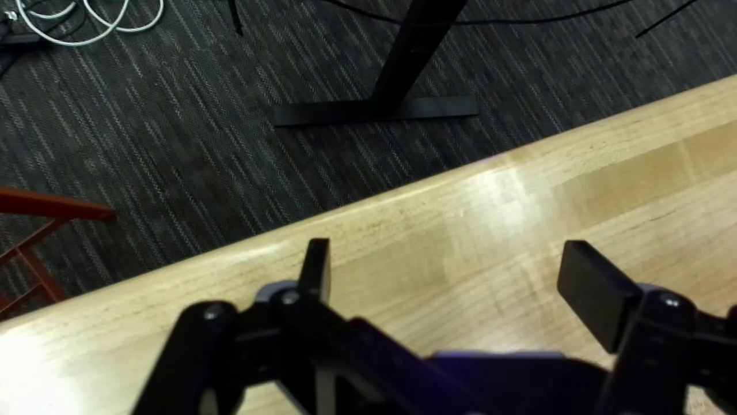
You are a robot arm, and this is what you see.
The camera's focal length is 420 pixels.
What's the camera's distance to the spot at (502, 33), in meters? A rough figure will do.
Approximately 1.31 m.
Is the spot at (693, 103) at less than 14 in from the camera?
yes
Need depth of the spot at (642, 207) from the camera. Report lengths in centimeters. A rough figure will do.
Roughly 23 cm.
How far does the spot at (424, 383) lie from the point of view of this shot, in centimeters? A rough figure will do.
Estimated at 8 cm.
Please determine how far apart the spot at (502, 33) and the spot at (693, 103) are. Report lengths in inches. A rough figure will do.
About 47 in.
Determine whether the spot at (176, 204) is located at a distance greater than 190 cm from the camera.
no
